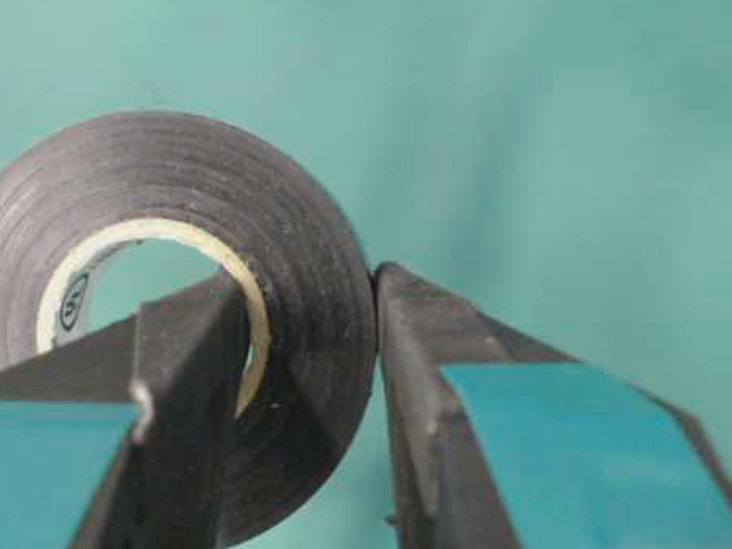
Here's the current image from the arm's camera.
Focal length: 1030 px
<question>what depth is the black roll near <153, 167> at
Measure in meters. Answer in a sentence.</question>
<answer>The depth is 0.153 meters.</answer>
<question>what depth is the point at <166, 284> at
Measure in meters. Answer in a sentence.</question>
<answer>The depth is 0.260 meters.</answer>
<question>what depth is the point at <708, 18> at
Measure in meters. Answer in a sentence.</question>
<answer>The depth is 0.278 meters.</answer>
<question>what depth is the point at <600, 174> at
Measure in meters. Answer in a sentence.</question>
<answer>The depth is 0.268 meters.</answer>
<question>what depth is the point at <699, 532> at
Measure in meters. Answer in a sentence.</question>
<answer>The depth is 0.072 meters.</answer>
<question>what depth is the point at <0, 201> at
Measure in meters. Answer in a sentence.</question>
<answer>The depth is 0.153 meters.</answer>
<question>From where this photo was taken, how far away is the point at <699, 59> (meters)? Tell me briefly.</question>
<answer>Around 0.276 meters.</answer>
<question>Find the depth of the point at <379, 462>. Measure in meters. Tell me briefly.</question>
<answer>Somewhere near 0.252 meters.</answer>
